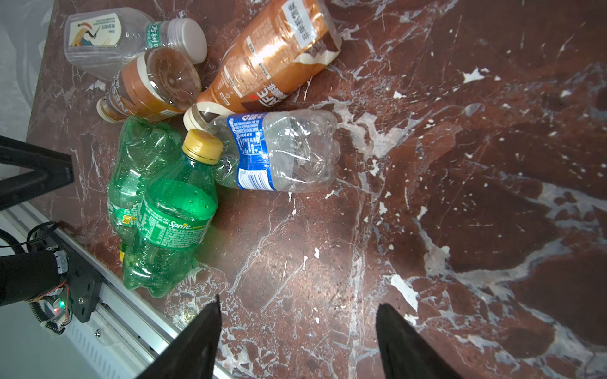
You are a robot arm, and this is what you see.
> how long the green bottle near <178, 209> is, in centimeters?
15.2
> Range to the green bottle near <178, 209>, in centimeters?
17.9
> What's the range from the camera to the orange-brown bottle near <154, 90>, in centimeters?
19.9
